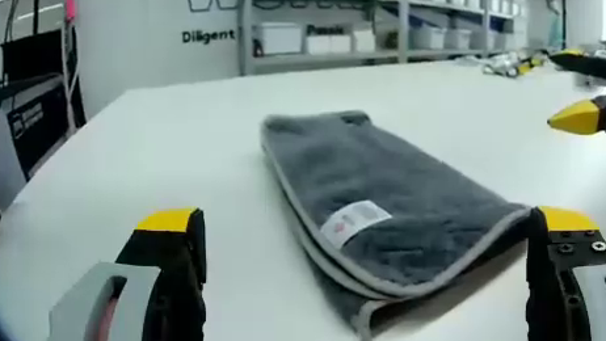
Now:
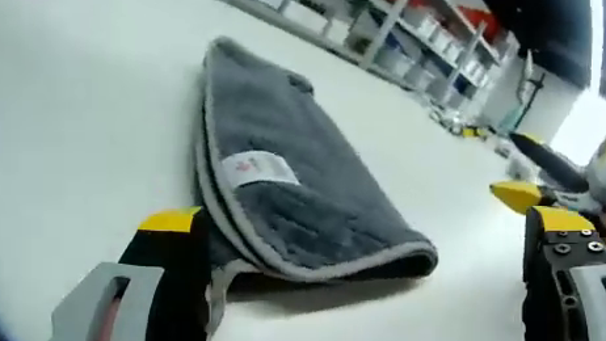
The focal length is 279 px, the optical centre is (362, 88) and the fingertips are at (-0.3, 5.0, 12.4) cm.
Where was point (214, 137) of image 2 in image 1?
[305, 212]
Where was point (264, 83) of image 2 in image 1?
[323, 138]
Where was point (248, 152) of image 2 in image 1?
[338, 212]
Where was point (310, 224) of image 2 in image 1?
[414, 246]
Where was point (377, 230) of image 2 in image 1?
[471, 221]
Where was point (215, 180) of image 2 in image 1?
[323, 249]
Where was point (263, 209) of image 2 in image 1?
[371, 253]
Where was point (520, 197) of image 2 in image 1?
[579, 120]
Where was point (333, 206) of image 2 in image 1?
[427, 220]
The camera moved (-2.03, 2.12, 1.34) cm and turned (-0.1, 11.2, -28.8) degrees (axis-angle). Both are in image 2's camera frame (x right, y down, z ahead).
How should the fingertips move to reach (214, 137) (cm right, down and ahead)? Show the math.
Same point in image 1: (305, 212)
Lens distortion: too large to triangulate
Depth by eye ~ 18.0 cm
Right of the camera ~ -10.8 cm
Down from the camera ~ 3.5 cm
From the fingertips = (right, down, depth) - fingertips = (-10.8, 3.5, 18.0) - (-0.3, 5.0, 12.4) = (-10.5, -1.5, 5.6) cm
Is that point where the fingertips would close? no
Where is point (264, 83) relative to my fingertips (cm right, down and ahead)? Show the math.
Same point in image 1: (323, 138)
Lens distortion: too large to triangulate
Depth by eye ~ 32.7 cm
Right of the camera ~ -12.0 cm
Down from the camera ~ -0.7 cm
From the fingertips = (right, down, depth) - fingertips = (-12.0, -0.7, 32.7) - (-0.3, 5.0, 12.4) = (-11.7, -5.7, 20.3) cm
Is that point where the fingertips would close? no
